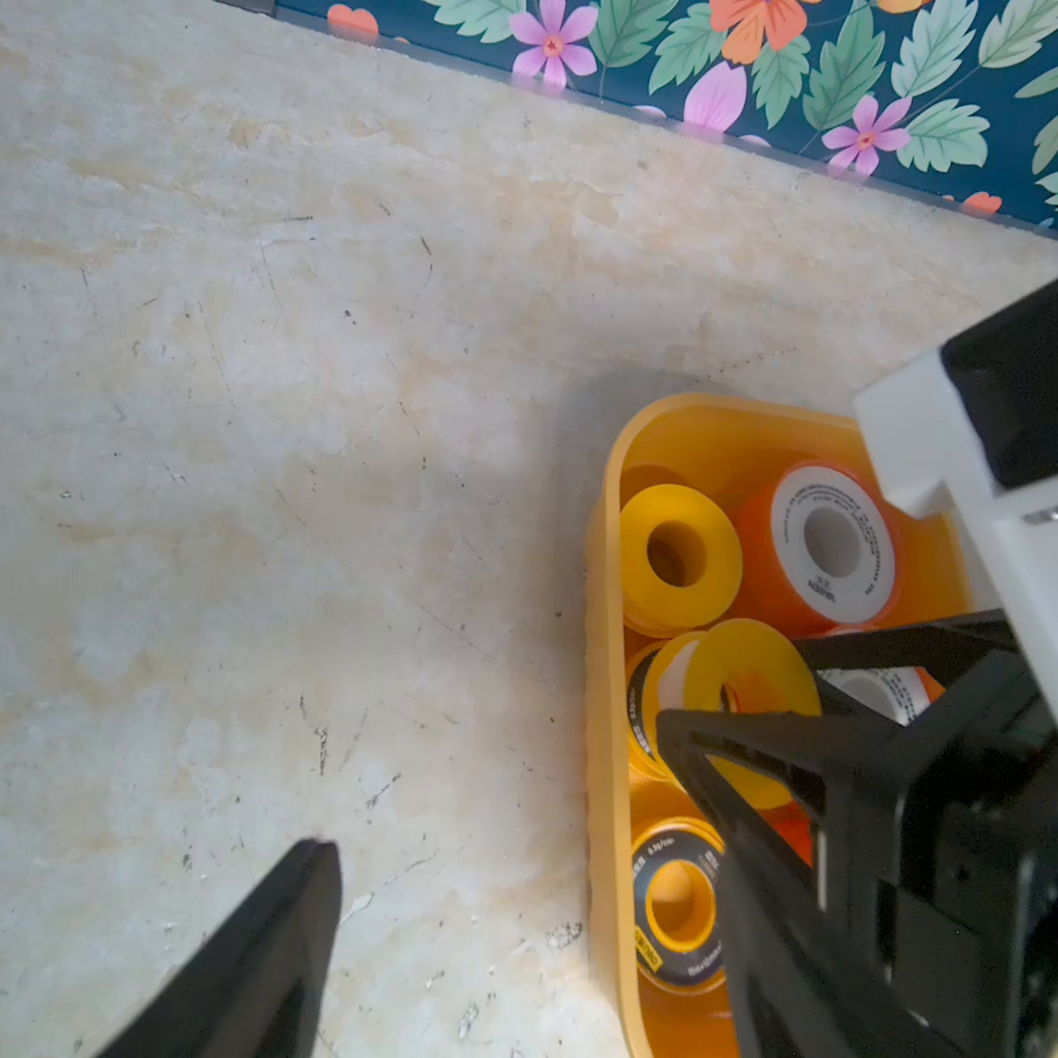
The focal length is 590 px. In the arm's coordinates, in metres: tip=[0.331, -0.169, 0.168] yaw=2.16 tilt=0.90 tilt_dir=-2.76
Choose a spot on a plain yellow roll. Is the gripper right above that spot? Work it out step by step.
Plain yellow roll: at (754, 659)
Spot straight below the gripper: (442, 828)
Gap right in the picture ≈ 0.093 m
Gap up in the picture ≈ 0.050 m
Picture right, in the arm's axes = (cos(yaw), sin(yaw)) = (cos(2.16), sin(2.16)) = (-0.556, 0.831)
Picture up, in the arm's axes = (-sin(yaw), cos(yaw)) = (-0.831, -0.556)
Move = gap right × picture right + gap up × picture up = 0.093 × (-0.556, 0.831) + 0.050 × (-0.831, -0.556) = (-0.093, 0.049) m
Target = tip + move = (0.331, -0.169) + (-0.093, 0.049) = (0.238, -0.120) m
Distance to move = √((-0.093)² + 0.049²) = 0.105 m
Lined up (within 0.02 m)? 0.105 ≥ 0.02, so no
